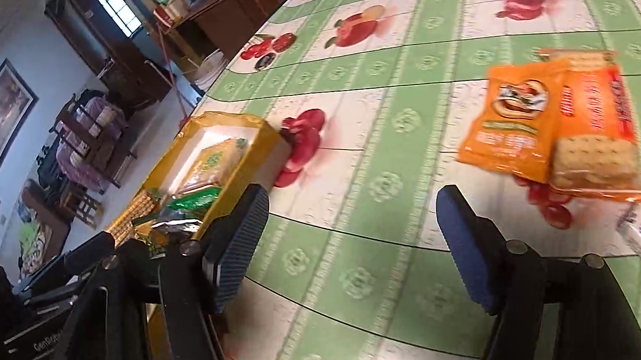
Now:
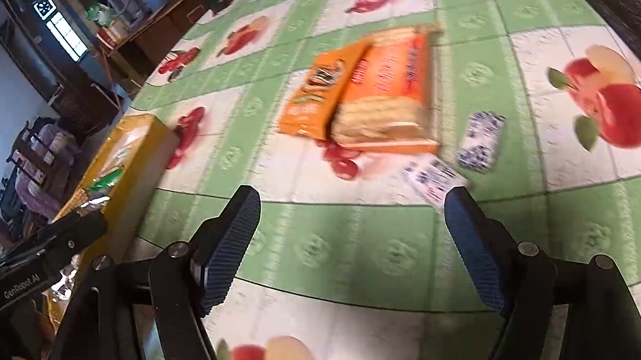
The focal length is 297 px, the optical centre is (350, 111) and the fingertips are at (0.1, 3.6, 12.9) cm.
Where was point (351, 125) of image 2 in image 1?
[573, 168]
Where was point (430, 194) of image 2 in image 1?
out of view
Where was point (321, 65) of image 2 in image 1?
[504, 82]
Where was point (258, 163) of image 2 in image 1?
[433, 199]
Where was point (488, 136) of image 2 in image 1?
out of view
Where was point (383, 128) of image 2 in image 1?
[610, 174]
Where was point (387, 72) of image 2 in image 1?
[596, 106]
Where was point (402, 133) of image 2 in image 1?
[623, 180]
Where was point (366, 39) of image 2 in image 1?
[548, 57]
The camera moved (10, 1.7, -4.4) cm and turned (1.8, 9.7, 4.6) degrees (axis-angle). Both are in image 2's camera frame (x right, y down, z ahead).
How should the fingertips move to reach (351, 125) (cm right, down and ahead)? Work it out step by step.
In image 1: (573, 168)
Lens distortion: too large to triangulate
Estimated depth ≈ 18.3 cm
Right of the camera = (x − centre x) × depth ÷ focal length = (351 − 350) × 18.3 ÷ 297 = 0.1 cm
Down from the camera = (y − centre y) × depth ÷ focal length = (125 − 111) × 18.3 ÷ 297 = 0.9 cm
Offset = (right, down, depth) − fingertips = (0.1, 0.9, 18.3) − (0.1, 3.6, 12.9) = (0.0, -2.7, 5.4) cm
Between the fingers? no
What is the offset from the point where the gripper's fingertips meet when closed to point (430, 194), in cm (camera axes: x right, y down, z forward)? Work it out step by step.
In image 1: out of view, so can't triangulate
Estimated depth ≈ 14.3 cm
Right of the camera ≈ 4.1 cm
Down from the camera ≈ 4.3 cm
Offset = (right, down, depth) − fingertips = (4.1, 4.3, 14.3) − (0.1, 3.6, 12.9) = (4.0, 0.7, 1.4) cm
Between the fingers? maybe
